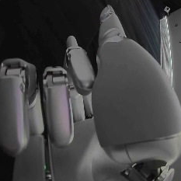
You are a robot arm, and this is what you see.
Distance of pixel (175, 0) from the lens?
(A) 8.64 m
(B) 0.89 m
(C) 1.90 m
(D) 4.05 m
(C)
Work out how far pixel (179, 49) is from the camera's viewpoint.
(A) 3.60 m
(B) 1.58 m
(C) 2.39 m
(B)
Distance, pixel (175, 83) to pixel (179, 49)?
(A) 0.41 m
(B) 0.72 m
(B)
Given 2.8 m, is pixel (173, 61) nearer the camera than that?
(A) Yes
(B) No
(A)
Depth of pixel (175, 83) from the viewer?
(A) 1.39 m
(B) 0.82 m
(A)
What's the depth to pixel (179, 16)?
(A) 3.37 m
(B) 1.92 m
(C) 5.92 m
(B)
